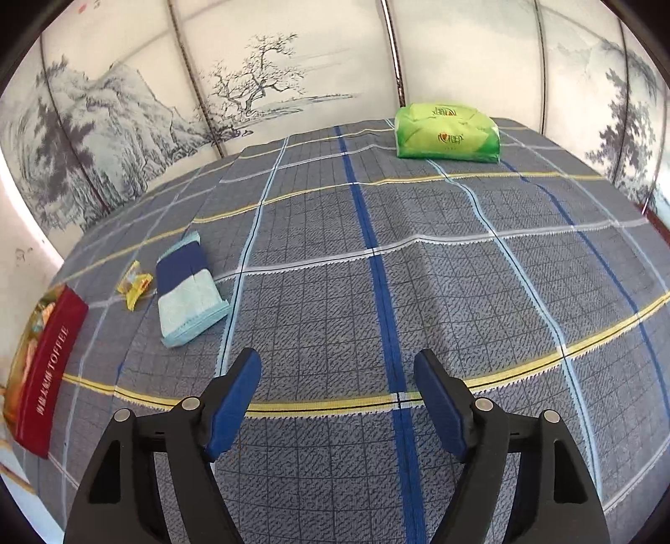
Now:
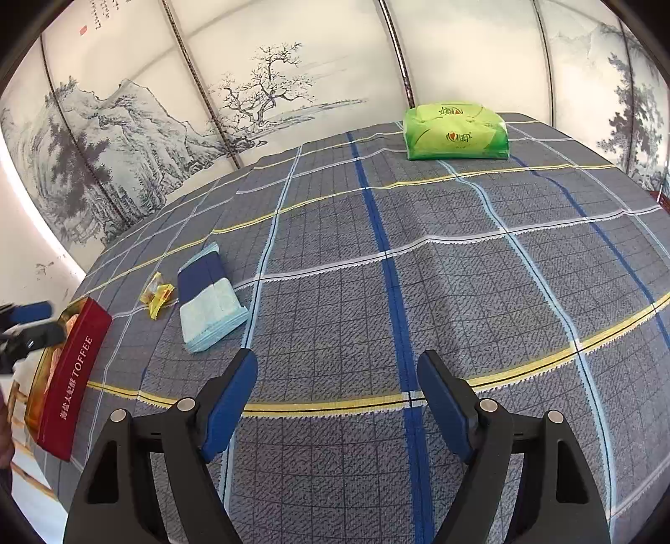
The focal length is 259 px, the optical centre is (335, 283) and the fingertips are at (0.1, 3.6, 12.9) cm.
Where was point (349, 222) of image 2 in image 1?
[336, 217]
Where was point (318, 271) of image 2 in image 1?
[302, 266]
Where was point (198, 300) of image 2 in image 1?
[178, 291]
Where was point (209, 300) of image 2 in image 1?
[189, 292]
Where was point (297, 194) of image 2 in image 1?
[282, 186]
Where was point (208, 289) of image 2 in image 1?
[188, 280]
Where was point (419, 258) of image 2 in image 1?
[408, 257]
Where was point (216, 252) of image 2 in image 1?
[197, 242]
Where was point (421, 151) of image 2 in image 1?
[411, 149]
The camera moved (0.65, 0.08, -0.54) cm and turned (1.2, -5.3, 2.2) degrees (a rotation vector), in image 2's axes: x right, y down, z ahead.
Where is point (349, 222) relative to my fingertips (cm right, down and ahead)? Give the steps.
In image 1: (336, 217)
Lens distortion: small
With the camera's turn undone = (336, 217) rotated by (-1.2, 5.3, -2.2) degrees = (358, 222)
Shift in x = 358 − 349 = 9 px, too small to triangulate
Estimated depth ≈ 23.4 cm
Right of the camera ≈ 1.2 cm
Down from the camera ≈ -5.7 cm
Offset = (right, down, depth) − fingertips = (1.2, -5.7, 23.4) − (0.1, 3.6, 12.9) = (1.1, -9.3, 10.5) cm
Between the fingers? no
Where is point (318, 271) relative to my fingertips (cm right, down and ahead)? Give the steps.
In image 1: (302, 266)
Lens distortion: small
With the camera's turn undone = (302, 266) rotated by (-1.2, 5.3, -2.2) degrees = (326, 272)
Shift in x = 326 − 318 = 8 px, too small to triangulate
Estimated depth ≈ 20.0 cm
Right of the camera = (x − centre x) × depth / focal length = (318 − 335) × 20.0 / 259 = -1.3 cm
Down from the camera = (y − centre y) × depth / focal length = (271 − 283) × 20.0 / 259 = -0.9 cm
Offset = (right, down, depth) − fingertips = (-1.3, -0.9, 20.0) − (0.1, 3.6, 12.9) = (-1.4, -4.5, 7.1) cm
Between the fingers? no
